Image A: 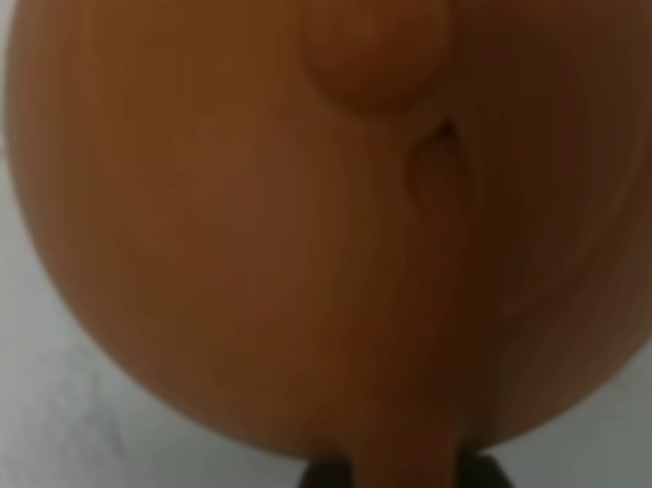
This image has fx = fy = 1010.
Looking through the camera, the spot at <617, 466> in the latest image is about 9.2 inches away.
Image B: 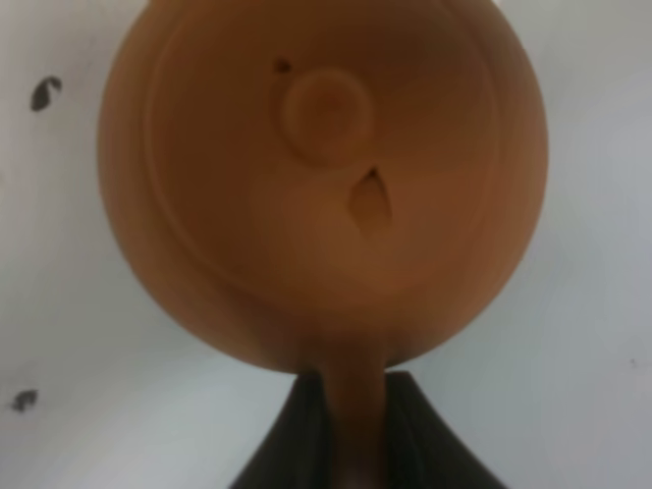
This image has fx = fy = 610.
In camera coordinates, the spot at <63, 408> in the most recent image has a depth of 7.7 inches.
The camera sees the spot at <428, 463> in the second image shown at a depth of 3.3 inches.
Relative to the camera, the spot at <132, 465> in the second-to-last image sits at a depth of 7.6 inches.
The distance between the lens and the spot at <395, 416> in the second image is 3.8 inches.
